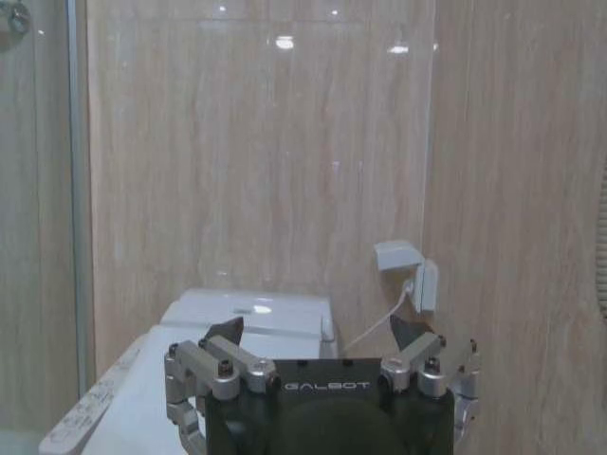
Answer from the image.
range delta the point at x=155, y=187 minus the point at x=543, y=202: 21.9 inches
distance from camera to the point at x=312, y=227: 37.3 inches
farther of the point at x=543, y=244 and the point at x=70, y=369: the point at x=70, y=369
measured distance the point at x=312, y=227 to the point at x=543, y=244: 24.1 inches
